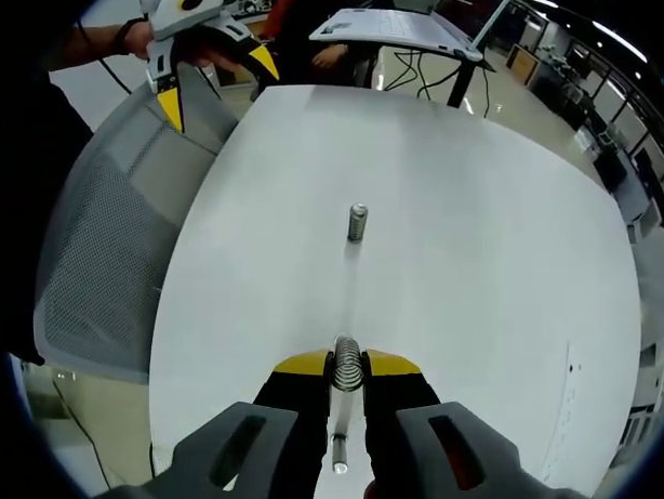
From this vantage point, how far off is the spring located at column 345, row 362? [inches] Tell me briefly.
Looks like 4.2 inches.

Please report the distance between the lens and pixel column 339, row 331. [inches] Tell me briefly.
About 8.2 inches.

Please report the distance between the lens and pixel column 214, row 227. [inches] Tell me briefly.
That's 10.0 inches.

